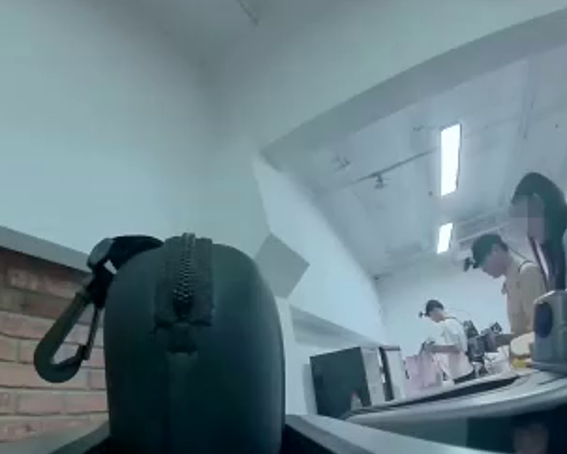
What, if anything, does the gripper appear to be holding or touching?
It appears to have a dark zipped case with a clip between its jaws.

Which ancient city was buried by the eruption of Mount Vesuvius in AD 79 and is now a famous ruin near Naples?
Pompeii

Check whether point (380, 284) lies at a greater depth than the zip at (184, 295). Format: JSON
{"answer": true}

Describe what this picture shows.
A dark zipped case with a black clip stands close to the camera in a white room with a brick section of wall, while people in caps work in the background.

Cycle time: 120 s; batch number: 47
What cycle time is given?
120 s

Camera distance of point (173, 111)? (Unit: feet) Format: JSON
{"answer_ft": 4.2}

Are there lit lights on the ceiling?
Yes, they are lit.

